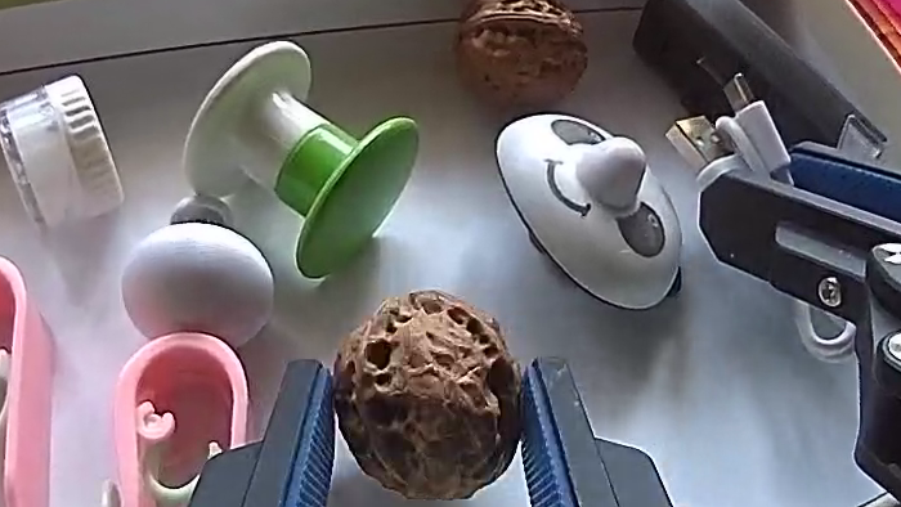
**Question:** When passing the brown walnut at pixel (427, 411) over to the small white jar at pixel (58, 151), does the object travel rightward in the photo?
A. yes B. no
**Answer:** B

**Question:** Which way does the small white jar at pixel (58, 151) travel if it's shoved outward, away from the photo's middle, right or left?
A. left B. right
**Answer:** A

